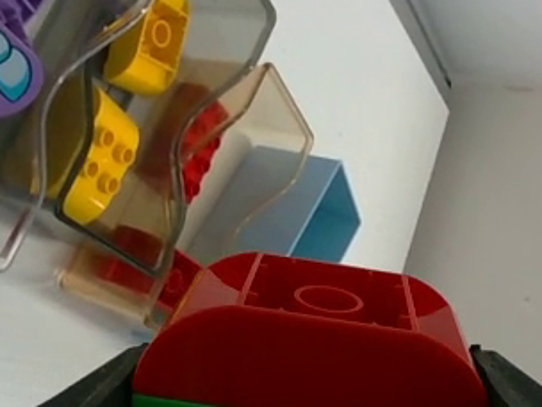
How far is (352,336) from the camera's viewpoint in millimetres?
114

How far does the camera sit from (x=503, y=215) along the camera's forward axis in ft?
2.90

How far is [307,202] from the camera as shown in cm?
46.1

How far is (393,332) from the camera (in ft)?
0.37

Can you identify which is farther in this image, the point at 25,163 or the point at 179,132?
the point at 179,132

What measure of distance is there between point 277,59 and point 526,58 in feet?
1.44

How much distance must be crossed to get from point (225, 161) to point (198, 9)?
0.364 ft

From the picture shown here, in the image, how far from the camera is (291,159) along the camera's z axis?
0.48m

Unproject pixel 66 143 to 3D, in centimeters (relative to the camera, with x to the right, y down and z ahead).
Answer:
(-8.8, -2.5, 31.8)

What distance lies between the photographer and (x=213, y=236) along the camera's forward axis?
0.46 metres

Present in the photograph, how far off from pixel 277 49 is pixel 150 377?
0.43 metres

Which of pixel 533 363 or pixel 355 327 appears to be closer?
pixel 355 327

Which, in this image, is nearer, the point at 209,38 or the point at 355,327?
the point at 355,327

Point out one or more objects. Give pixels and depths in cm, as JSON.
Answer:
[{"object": "smoky bin", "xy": [239, 0], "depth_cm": 39.1}, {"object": "light blue bin", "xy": [311, 209], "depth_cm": 45.6}, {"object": "tan bin", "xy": [295, 111], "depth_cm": 43.2}]

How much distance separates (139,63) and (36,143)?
3.57 inches

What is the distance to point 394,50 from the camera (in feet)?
2.34

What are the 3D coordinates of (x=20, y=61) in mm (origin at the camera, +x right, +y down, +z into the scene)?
(-94, -53, 280)

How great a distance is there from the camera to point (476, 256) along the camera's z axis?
88.4cm
